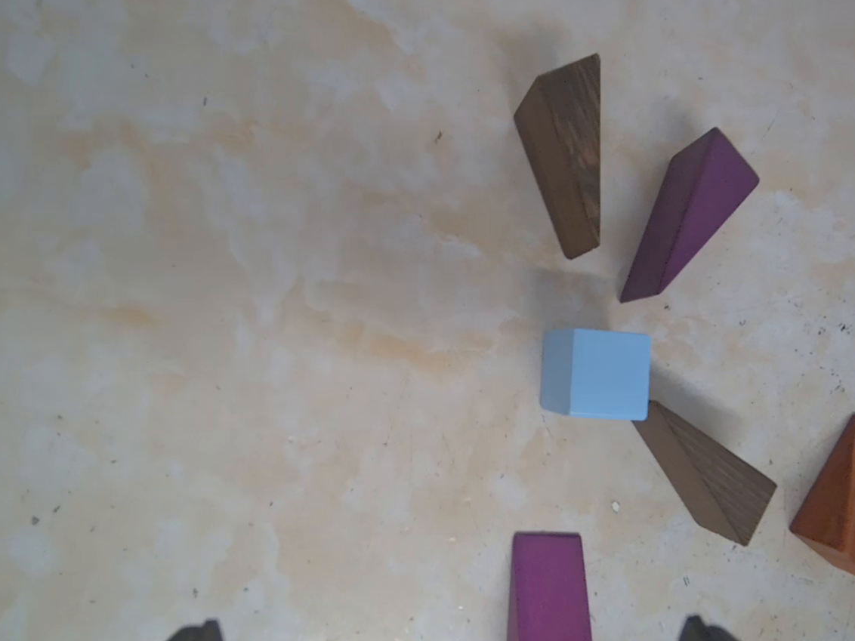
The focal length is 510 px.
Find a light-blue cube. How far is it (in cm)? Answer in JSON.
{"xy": [597, 375], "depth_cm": 17.9}
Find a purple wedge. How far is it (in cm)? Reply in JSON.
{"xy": [690, 216], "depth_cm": 18.5}
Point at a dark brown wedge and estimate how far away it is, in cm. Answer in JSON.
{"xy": [706, 475], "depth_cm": 18.6}
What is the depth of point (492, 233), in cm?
20.3
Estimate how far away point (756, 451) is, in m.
0.22
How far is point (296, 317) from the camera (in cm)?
19.1
